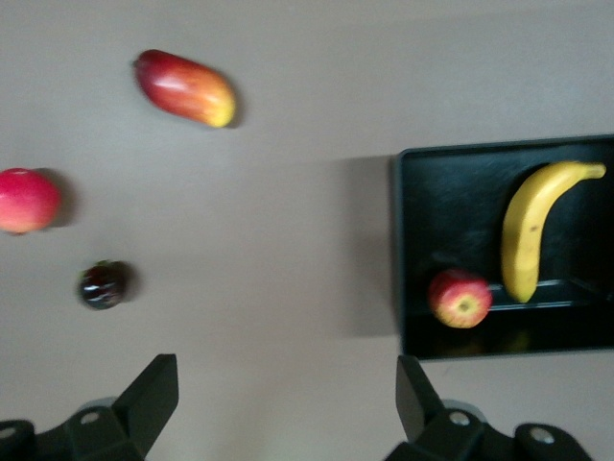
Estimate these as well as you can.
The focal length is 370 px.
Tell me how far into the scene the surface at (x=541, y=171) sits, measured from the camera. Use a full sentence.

Looking through the camera, the surface at (x=541, y=171) is about 45 cm away.

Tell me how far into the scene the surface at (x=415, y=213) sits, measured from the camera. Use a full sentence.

Looking through the camera, the surface at (x=415, y=213) is about 49 cm away.

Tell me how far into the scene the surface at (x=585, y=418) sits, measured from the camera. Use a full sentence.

Looking through the camera, the surface at (x=585, y=418) is about 56 cm away.

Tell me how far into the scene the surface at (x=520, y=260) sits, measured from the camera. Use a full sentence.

Looking through the camera, the surface at (x=520, y=260) is about 46 cm away.

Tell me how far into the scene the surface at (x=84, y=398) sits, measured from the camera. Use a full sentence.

Looking through the camera, the surface at (x=84, y=398) is about 57 cm away.

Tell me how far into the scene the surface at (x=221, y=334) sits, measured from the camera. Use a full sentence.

Looking through the camera, the surface at (x=221, y=334) is about 54 cm away.

